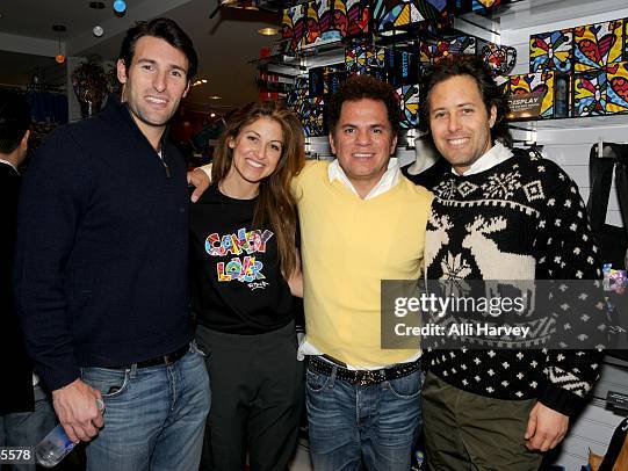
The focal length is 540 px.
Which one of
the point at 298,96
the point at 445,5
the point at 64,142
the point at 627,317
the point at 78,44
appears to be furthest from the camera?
the point at 78,44

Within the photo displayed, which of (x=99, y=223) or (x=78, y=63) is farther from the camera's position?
(x=78, y=63)

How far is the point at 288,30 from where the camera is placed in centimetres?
338

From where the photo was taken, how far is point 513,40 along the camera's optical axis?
104 inches

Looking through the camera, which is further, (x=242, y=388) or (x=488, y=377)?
(x=242, y=388)

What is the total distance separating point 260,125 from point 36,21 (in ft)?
23.1

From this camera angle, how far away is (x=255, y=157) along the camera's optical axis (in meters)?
2.13

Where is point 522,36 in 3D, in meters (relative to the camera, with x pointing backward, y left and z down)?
(-2.62, -1.01, -0.96)

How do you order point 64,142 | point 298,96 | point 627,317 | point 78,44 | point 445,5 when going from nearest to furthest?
point 64,142, point 627,317, point 445,5, point 298,96, point 78,44

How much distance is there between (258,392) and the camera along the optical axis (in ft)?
7.03

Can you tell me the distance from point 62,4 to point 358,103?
616 cm

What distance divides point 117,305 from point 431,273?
106 cm

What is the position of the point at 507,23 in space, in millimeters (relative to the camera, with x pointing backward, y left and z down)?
(-2612, -938, -1025)

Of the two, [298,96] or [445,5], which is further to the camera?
[298,96]

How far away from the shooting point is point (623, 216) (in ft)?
6.47

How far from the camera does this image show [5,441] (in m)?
2.25

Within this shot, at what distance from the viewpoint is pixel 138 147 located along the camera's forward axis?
178 cm

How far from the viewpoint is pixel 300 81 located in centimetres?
343

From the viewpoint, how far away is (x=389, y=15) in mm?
2691

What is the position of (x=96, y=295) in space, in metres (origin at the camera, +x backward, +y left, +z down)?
(-1.68, 0.67, 0.18)

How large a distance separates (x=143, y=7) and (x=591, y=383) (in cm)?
670

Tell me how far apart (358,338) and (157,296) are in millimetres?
738

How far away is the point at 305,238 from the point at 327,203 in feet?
0.56
